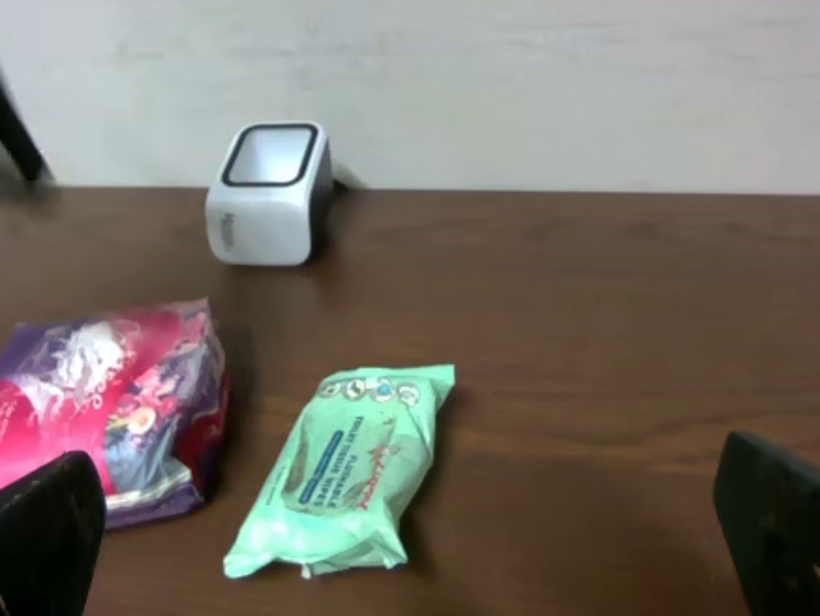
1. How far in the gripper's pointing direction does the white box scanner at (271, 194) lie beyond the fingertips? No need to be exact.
The white box scanner at (271, 194) is 38 centimetres ahead.
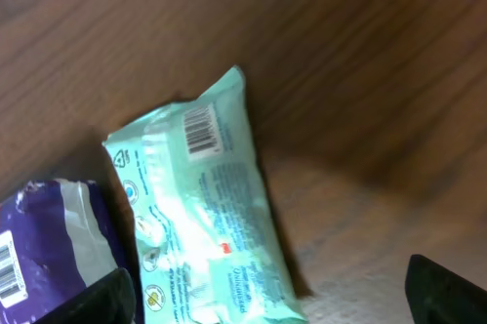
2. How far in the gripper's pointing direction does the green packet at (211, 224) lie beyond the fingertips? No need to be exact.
The green packet at (211, 224) is 5 centimetres ahead.
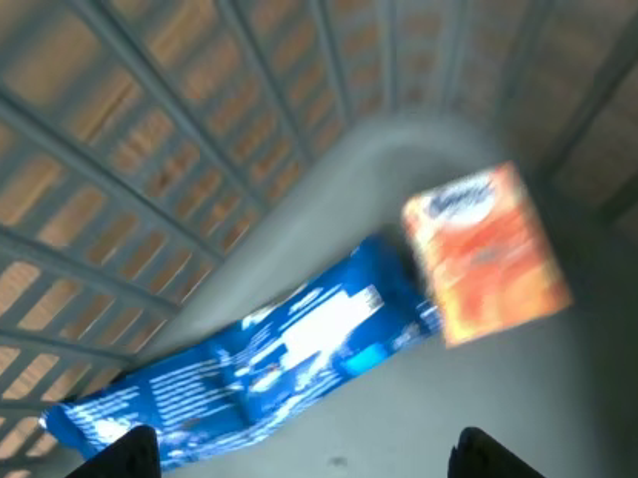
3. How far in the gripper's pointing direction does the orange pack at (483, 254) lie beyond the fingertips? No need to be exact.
The orange pack at (483, 254) is 14 centimetres ahead.
